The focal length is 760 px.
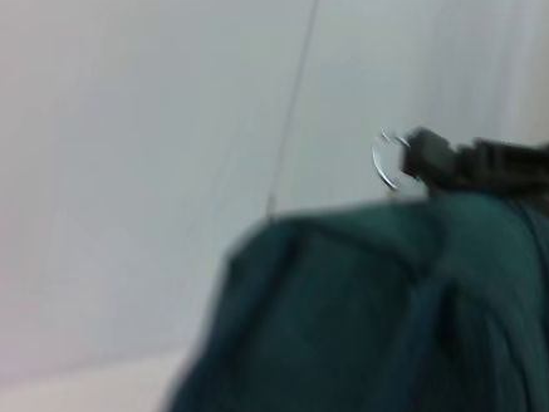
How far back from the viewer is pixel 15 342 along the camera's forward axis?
52.4 centimetres

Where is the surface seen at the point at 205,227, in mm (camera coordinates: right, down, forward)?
(-59, 19, 661)

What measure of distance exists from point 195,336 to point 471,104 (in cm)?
59.6

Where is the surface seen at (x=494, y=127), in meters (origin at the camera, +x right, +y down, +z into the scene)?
(0.346, -0.124, 1.190)

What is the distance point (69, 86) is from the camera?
0.503 m

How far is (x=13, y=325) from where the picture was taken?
0.519 m

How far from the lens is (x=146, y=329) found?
2.068 ft

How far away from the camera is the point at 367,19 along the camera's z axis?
2.616ft

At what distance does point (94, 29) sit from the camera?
0.507 meters

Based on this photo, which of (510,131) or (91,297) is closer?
(91,297)

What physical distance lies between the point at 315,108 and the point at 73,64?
308 millimetres

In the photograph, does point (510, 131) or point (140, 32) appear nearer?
point (140, 32)

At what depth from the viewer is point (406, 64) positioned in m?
0.894

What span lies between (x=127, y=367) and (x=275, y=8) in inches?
12.80

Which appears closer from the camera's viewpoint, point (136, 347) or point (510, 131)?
point (136, 347)

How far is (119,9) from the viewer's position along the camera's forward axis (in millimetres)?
520

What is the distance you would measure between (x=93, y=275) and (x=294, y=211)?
0.853 feet
